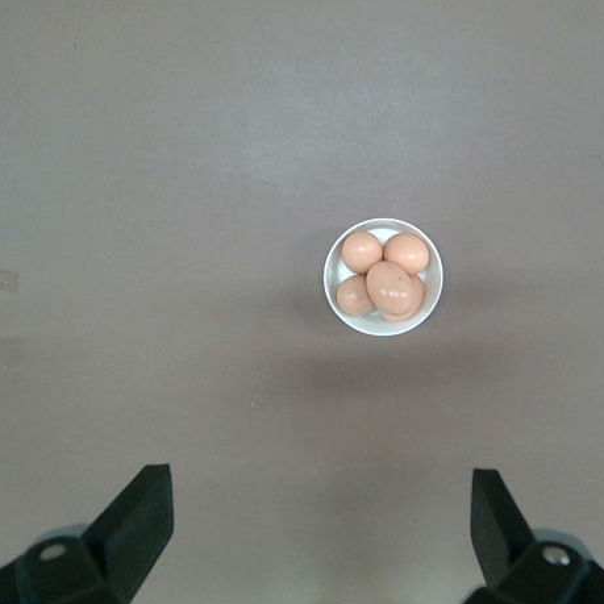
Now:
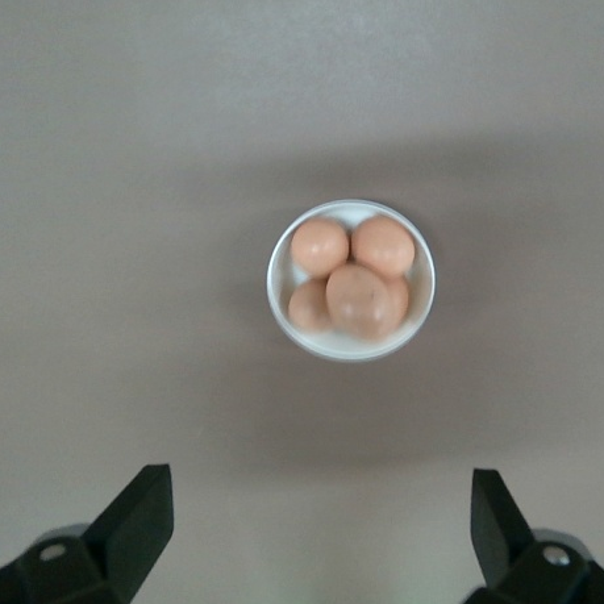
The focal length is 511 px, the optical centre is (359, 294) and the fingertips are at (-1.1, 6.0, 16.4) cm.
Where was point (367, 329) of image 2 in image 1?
[395, 306]
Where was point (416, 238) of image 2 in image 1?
[430, 247]
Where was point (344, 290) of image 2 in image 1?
[380, 275]
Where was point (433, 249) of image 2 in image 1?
[442, 258]
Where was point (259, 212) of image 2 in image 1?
[319, 229]
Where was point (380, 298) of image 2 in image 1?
[406, 283]
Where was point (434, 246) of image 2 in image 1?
[443, 258]
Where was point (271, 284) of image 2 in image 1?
[326, 277]
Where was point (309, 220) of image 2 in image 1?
[356, 231]
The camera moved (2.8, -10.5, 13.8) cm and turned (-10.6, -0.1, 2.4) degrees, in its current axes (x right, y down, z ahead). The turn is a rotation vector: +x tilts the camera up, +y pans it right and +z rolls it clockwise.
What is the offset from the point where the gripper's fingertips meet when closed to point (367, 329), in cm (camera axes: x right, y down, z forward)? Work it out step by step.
Same point in image 1: (395, 306)
Lens distortion: small
With the camera's turn undone = (395, 306) rotated by (10.6, 0.1, -2.4) degrees = (395, 209)
Disparity in y = 209 - 329 = -120 px
Pixels from centre = 209 - 294 = -85 px
Depth = (focal length * move down - pixels from centre * move ahead) / disparity = (511 * (-10.5) - (-85) * 13.8) / (-120) = (-5365.5 - (-1173)) / (-120) = -4192.5 / (-120) = 34.9 cm
Right of the camera = (x - centre x) * depth / focal length = (367 - 359) * 34.9 / 511 = 0.5 cm
Down from the camera = (y - centre y) * depth / focal length = (329 - 294) * 34.9 / 511 = 2.4 cm
From the fingertips = (right, down, depth) - fingertips = (0.5, 2.4, 34.9) - (-1.1, 6.0, 16.4) = (1.6, -3.6, 18.5) cm
If I closed now, would that point be between the fingertips? no
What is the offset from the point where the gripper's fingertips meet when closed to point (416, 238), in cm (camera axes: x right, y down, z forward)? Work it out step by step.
Same point in image 1: (430, 247)
Lens distortion: small
With the camera's turn undone = (430, 247) rotated by (10.6, 0.1, -2.4) degrees = (429, 146)
Disparity in y = 146 - 238 = -92 px
Pixels from centre = 146 - 294 = -148 px
Depth = (focal length * move down - pixels from centre * move ahead) / disparity = (511 * (-10.5) - (-148) * 13.8) / (-92) = (-5365.5 - (-2042.4)) / (-92) = -3323.1 / (-92) = 36.1 cm
Right of the camera = (x - centre x) * depth / focal length = (416 - 359) * 36.1 / 511 = 4.0 cm
Down from the camera = (y - centre y) * depth / focal length = (238 - 294) * 36.1 / 511 = -4.0 cm
From the fingertips = (right, down, depth) - fingertips = (4.0, -4.0, 36.1) - (-1.1, 6.0, 16.4) = (5.1, -10.0, 19.7) cm
If I closed now, would that point be between the fingertips? no
